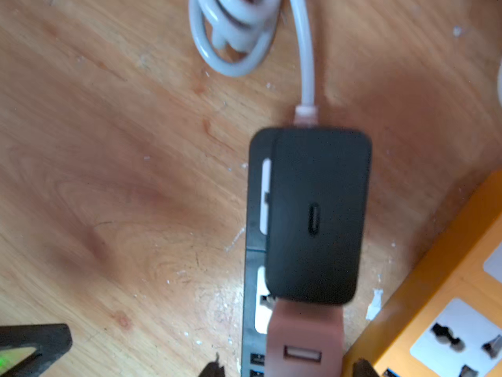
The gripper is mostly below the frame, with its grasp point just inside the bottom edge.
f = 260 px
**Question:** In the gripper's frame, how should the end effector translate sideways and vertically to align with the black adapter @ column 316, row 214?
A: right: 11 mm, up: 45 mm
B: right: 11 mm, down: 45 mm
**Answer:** A

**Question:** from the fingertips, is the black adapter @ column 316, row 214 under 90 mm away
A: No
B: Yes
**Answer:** B

